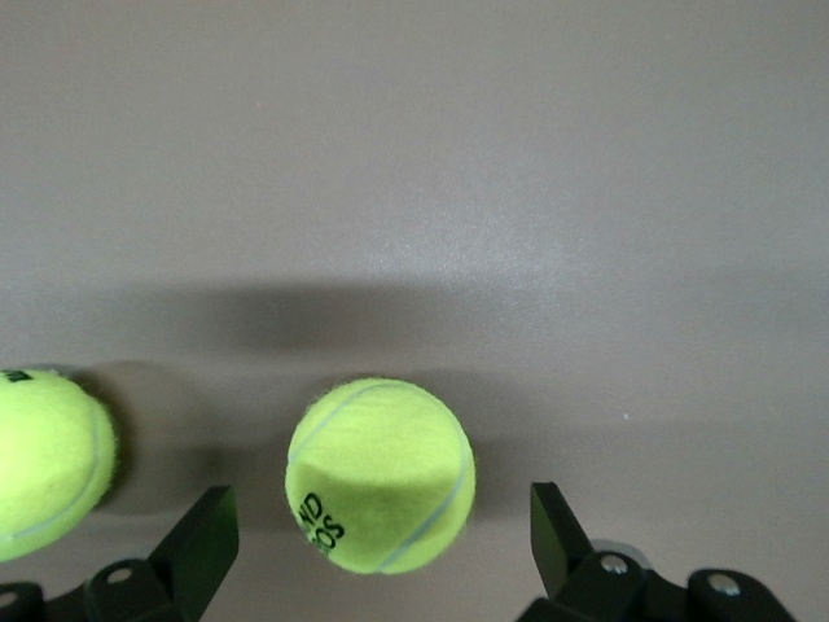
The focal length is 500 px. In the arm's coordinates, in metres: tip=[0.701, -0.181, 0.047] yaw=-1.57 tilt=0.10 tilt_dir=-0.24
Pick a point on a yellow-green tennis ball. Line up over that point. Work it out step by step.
Yellow-green tennis ball: at (381, 465)
Spot straight below the gripper: (384, 495)
Error right in the picture ≈ -0.001 m
Error up in the picture ≈ 0.011 m
Picture right, in the arm's axes = (cos(yaw), sin(yaw)) = (cos(-1.57), sin(-1.57)) = (0.001, -1.000)
Picture up, in the arm's axes = (-sin(yaw), cos(yaw)) = (1.000, 0.001)
Move = error right · picture right + error up · picture up = -0.001 · (0.001, -1.000) + 0.011 · (1.000, 0.001) = (0.011, 0.001) m
New position = tip + move = (0.701, -0.181) + (0.011, 0.001) = (0.712, -0.180) m
Distance to move = √(0.011² + 0.001²) = 0.011 m
Lined up already (within 0.02 m)? 0.011 < 0.02, so yes
